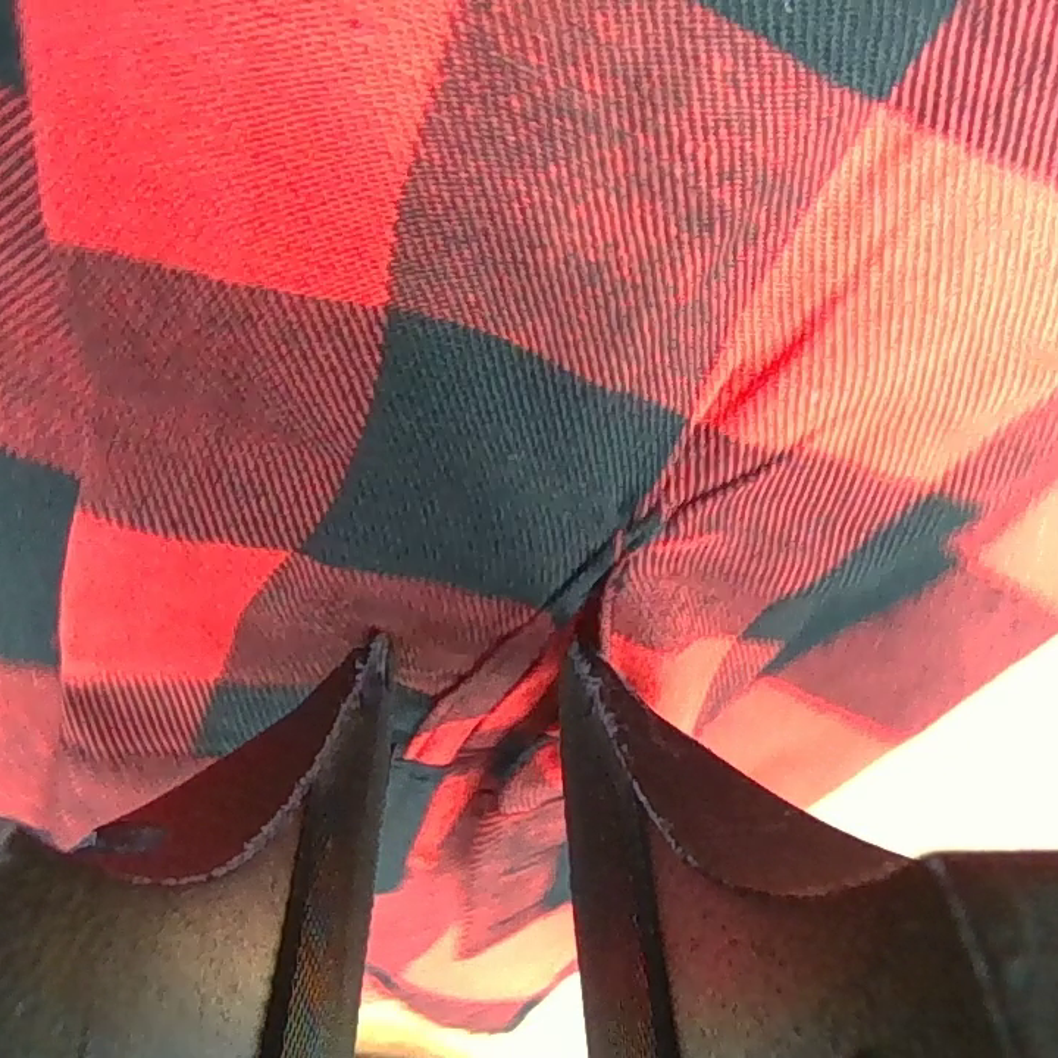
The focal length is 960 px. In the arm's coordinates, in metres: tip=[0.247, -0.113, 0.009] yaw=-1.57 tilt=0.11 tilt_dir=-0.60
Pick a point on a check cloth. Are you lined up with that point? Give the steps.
Check cloth: pixel (500, 443)
Spot straight below the gripper: (474, 640)
Error right in the picture ≈ 0.004 m
Error up in the picture ≈ 0.038 m
Picture right, in the arm's axes = (cos(yaw), sin(yaw)) = (cos(-1.57), sin(-1.57)) = (0.001, -1.000)
Picture up, in the arm's axes = (-sin(yaw), cos(yaw)) = (1.000, 0.001)
Move = error right * picture right + error up * picture up = 0.004 * (0.001, -1.000) + 0.038 * (1.000, 0.001) = (0.038, -0.004) m
Goal = tip + move = (0.247, -0.113) + (0.038, -0.004) = (0.285, -0.117) m
Distance to move = sqrt(0.038^2 + (-0.004)^2) = 0.038 m
Lined up (within 0.02 m)? 0.038 >= 0.02, so no
